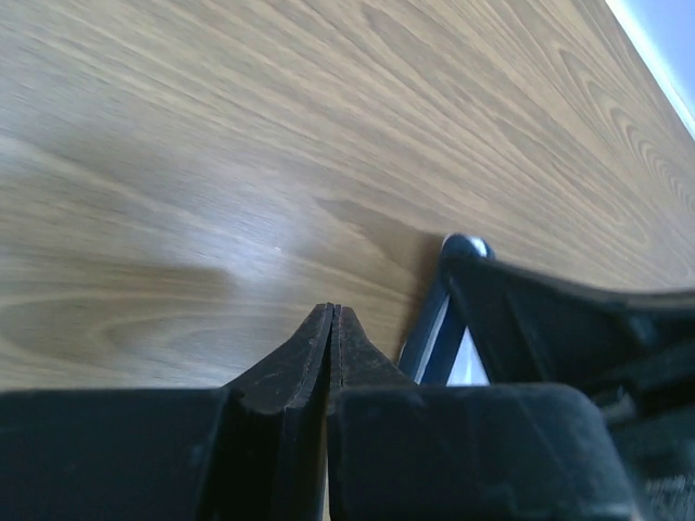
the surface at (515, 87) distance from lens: 274 millimeters.
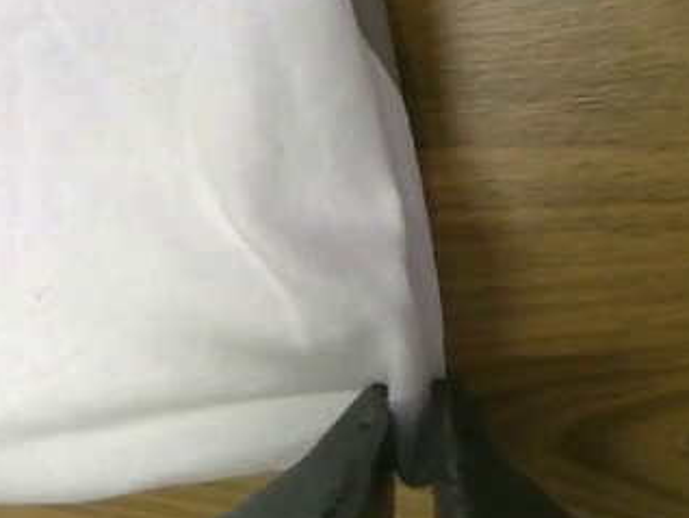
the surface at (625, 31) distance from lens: 119 millimeters.
